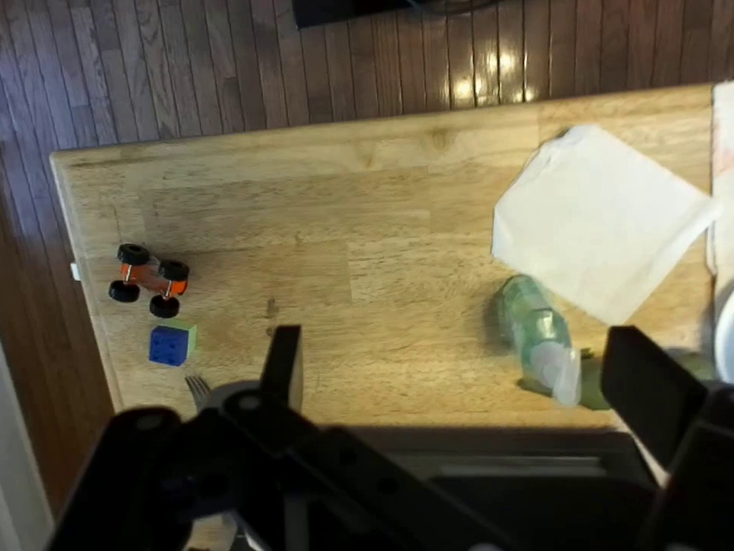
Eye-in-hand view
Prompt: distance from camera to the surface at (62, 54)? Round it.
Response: 153 centimeters

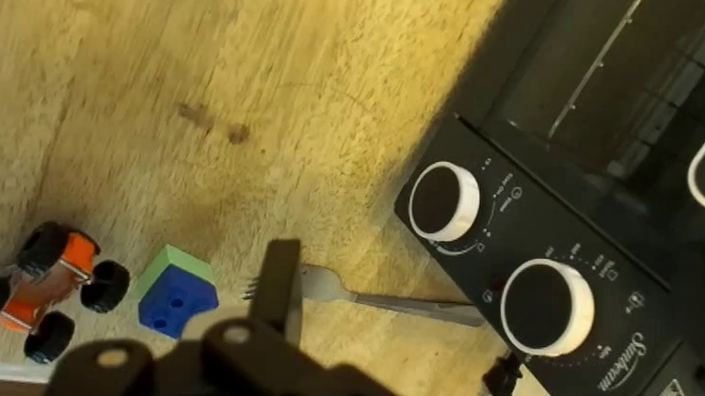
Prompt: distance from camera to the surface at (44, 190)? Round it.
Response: 38 centimeters

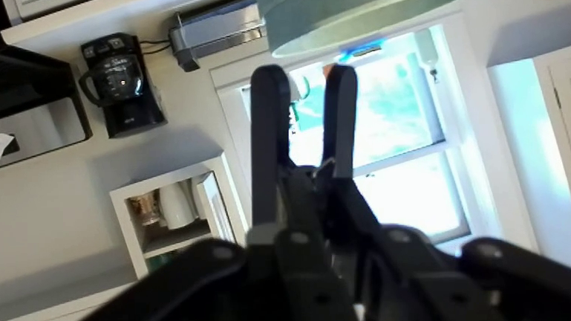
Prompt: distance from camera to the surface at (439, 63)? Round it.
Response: 213 centimeters

